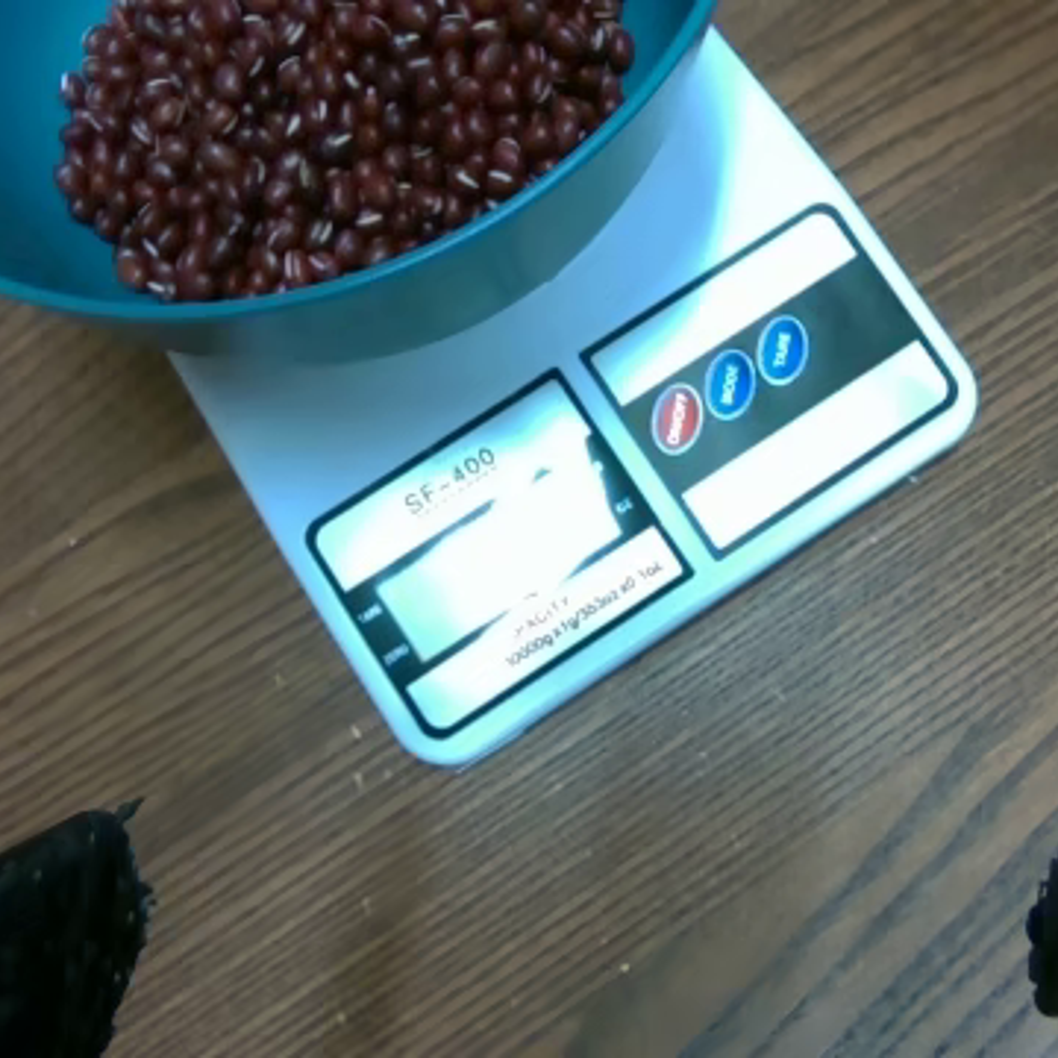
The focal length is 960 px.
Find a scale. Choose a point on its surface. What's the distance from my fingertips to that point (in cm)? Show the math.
Where the fingertips would meet: pixel (600, 870), depth ≈ 9.5 cm
Scale: pixel (530, 483), depth ≈ 21.2 cm
Forward = object depth − fingertip depth = 21.2 − 9.5 = 11.7 cm
Right of the fingertips ≈ -1.7 cm
Down from the fingertips ≈ -4.5 cm
Total distance = √(forward² + right² + down²) = √(11.7² + (-1.7)² + (-4.5)²) = 12.7 cm
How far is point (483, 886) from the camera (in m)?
0.213
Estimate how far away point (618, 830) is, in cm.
21.3
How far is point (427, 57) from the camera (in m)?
0.189
